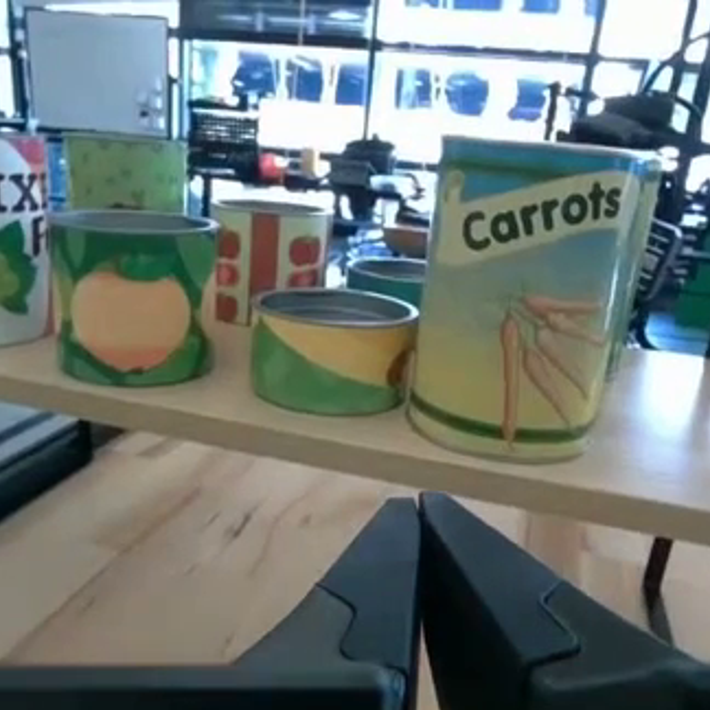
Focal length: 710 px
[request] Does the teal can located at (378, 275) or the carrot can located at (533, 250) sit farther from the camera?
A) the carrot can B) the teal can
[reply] B
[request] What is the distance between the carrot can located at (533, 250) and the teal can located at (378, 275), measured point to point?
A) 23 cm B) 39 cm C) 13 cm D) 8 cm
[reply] C
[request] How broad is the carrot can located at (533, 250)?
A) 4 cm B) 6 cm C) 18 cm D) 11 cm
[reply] B
